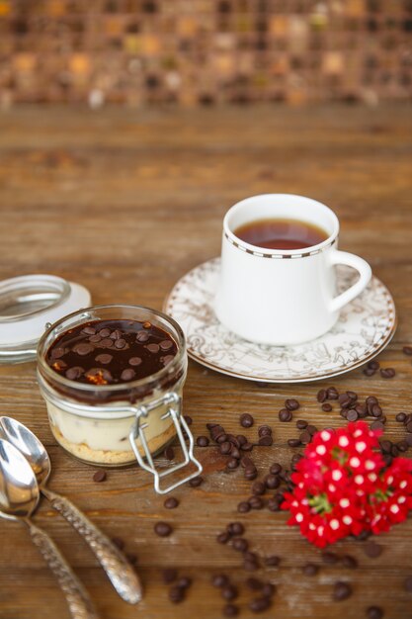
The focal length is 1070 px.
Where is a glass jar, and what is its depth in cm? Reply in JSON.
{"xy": [119, 405], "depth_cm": 58.1}
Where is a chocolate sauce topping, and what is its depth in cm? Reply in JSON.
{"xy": [111, 352], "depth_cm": 62.0}
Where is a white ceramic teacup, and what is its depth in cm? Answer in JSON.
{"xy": [284, 275], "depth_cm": 66.6}
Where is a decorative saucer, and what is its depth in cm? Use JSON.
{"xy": [283, 361], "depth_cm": 68.3}
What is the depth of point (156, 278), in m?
0.792
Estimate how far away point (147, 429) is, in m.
0.606
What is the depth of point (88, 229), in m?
0.855
